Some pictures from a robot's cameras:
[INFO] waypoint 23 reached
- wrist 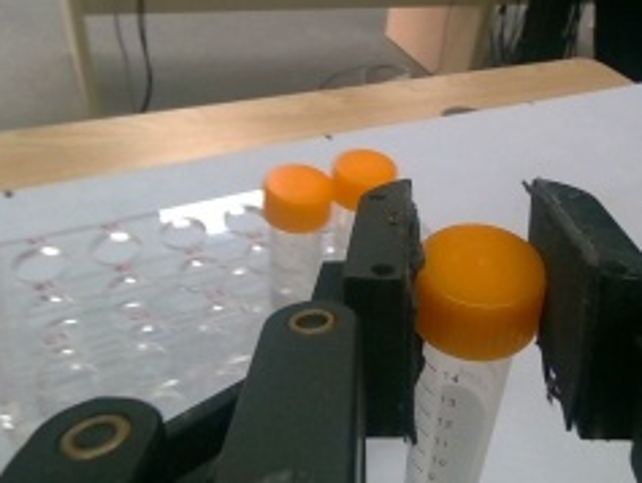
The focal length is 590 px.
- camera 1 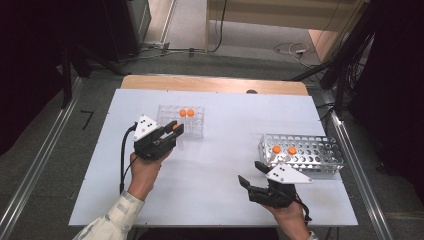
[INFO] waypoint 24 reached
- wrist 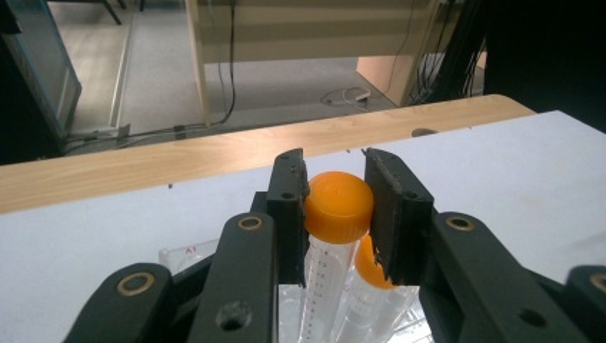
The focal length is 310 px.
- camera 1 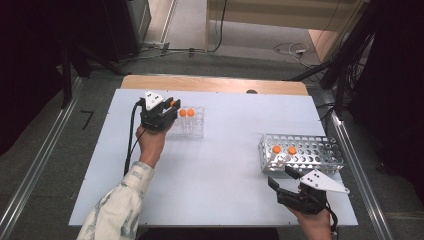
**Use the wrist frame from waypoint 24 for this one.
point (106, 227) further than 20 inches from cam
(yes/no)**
no

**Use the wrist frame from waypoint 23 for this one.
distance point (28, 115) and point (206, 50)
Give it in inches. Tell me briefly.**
~26.0 inches

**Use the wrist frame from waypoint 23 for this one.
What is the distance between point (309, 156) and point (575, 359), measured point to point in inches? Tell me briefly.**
Approximately 13.4 inches.

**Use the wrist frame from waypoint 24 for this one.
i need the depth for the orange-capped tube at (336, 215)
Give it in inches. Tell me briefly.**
About 3.6 inches.

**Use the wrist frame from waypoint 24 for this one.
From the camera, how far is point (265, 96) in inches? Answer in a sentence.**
It's 74.8 inches away.

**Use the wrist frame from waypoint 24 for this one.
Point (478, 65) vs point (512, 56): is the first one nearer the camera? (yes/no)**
no

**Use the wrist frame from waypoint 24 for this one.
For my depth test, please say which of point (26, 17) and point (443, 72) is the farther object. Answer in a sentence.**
I'd go with point (443, 72).

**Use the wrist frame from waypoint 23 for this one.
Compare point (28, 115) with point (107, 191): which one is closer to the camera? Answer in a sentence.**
Pretty sure it's point (107, 191).

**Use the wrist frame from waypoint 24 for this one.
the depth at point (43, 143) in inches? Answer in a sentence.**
I'd say 44.6 inches.

